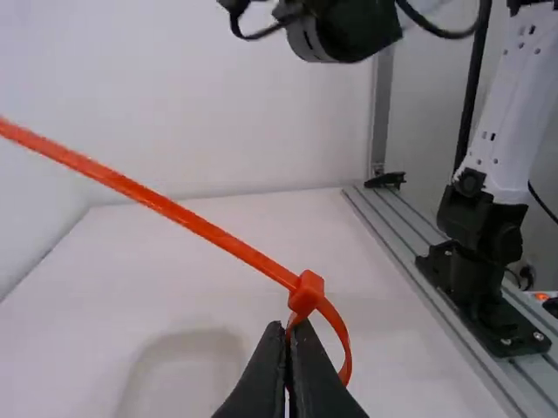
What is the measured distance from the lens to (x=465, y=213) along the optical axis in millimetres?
392

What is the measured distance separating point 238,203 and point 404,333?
0.554m

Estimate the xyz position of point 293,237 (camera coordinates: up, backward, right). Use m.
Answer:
(-0.052, -0.712, 0.014)

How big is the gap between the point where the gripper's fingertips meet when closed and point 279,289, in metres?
0.468

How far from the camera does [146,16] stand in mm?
755

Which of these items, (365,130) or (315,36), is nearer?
(315,36)

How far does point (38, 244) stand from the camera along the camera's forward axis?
68.5 cm

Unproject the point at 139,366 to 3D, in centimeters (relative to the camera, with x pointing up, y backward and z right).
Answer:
(-17.7, -38.8, -17.0)

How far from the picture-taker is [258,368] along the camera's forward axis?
0.215 feet

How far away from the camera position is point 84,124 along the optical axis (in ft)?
2.709

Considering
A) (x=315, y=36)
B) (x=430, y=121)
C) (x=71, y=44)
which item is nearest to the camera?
(x=315, y=36)

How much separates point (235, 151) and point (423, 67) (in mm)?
518

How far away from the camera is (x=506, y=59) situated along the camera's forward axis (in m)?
0.350

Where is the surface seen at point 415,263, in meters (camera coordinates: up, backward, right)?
(-0.083, -0.549, 0.209)

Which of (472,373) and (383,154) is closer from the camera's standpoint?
(472,373)

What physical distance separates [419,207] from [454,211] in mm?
352

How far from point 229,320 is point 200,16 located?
0.673 meters

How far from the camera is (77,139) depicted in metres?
0.838

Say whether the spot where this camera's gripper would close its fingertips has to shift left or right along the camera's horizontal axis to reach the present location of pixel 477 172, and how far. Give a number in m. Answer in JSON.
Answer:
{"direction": "right", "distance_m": 0.214}

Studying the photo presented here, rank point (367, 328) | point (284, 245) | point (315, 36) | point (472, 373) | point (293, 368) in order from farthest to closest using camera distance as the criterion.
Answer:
1. point (284, 245)
2. point (367, 328)
3. point (472, 373)
4. point (315, 36)
5. point (293, 368)

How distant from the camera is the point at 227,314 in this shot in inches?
19.76

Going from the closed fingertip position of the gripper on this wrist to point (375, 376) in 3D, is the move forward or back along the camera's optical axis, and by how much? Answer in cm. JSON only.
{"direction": "forward", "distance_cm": 30.1}

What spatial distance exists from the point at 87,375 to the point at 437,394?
0.410 m

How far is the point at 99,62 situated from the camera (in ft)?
2.551

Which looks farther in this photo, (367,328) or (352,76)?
(352,76)

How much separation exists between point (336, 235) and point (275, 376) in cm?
66.0

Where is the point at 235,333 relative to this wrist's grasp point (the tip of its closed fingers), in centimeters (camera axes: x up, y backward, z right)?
(-11.5, -32.3, -6.3)
